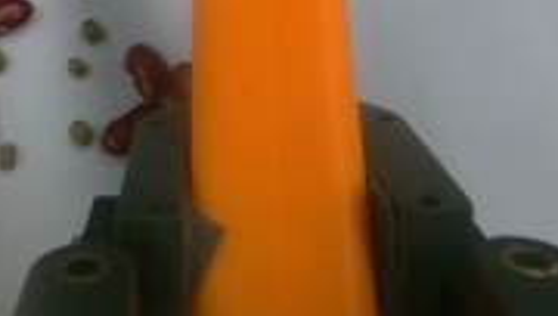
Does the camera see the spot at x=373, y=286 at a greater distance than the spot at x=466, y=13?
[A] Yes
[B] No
B

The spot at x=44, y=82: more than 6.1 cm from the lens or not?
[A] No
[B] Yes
B

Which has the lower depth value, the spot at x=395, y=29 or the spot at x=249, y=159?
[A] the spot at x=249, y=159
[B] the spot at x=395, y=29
A

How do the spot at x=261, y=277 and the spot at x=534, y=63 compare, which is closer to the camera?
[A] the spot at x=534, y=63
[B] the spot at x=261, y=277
B

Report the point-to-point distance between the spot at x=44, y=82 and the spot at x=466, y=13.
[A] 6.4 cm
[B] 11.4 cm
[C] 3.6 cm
B

